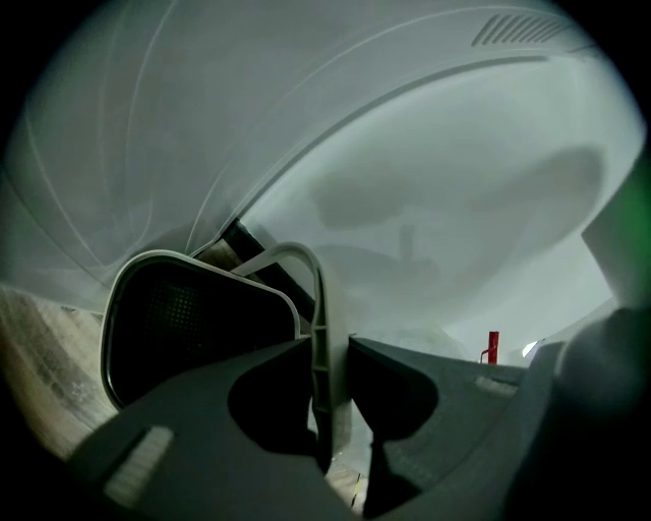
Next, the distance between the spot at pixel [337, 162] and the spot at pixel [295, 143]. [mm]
62 mm
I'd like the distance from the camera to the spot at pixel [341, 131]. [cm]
16.6 cm
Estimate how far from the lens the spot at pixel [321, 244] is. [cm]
29.2 cm
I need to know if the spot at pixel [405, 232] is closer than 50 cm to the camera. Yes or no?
yes
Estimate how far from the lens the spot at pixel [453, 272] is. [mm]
250 mm
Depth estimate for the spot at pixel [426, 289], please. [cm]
29.3 cm
